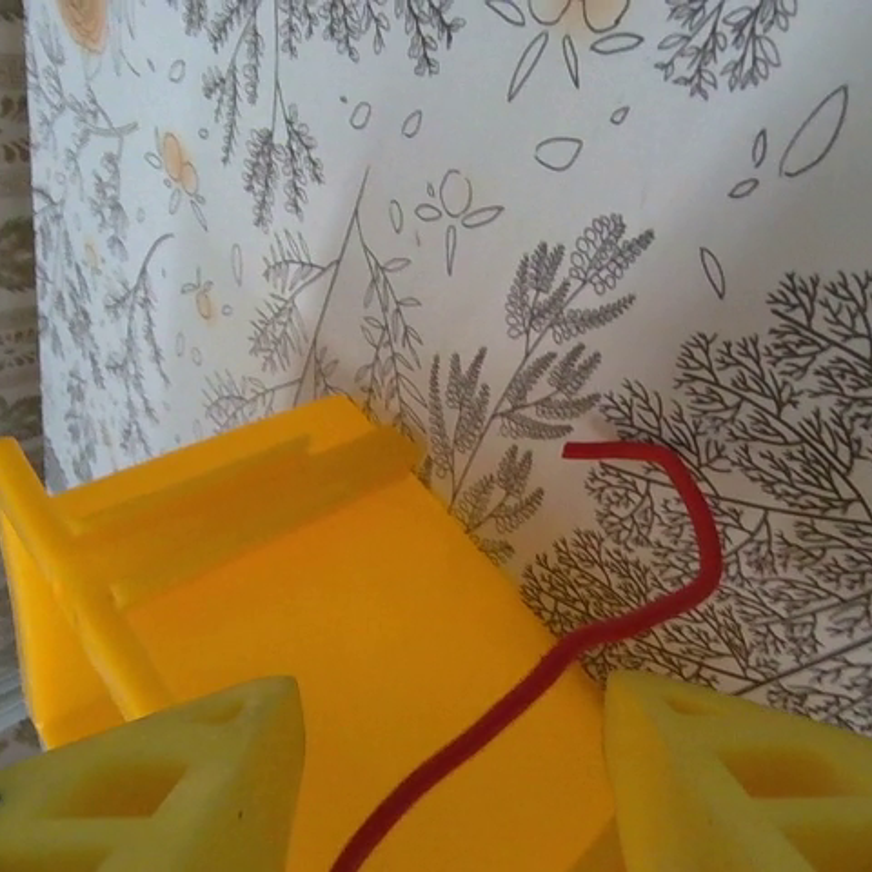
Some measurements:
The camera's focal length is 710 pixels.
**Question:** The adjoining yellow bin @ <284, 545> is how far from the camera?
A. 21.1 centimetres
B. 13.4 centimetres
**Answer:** B.

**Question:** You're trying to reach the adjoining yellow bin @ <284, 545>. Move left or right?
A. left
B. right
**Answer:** A.

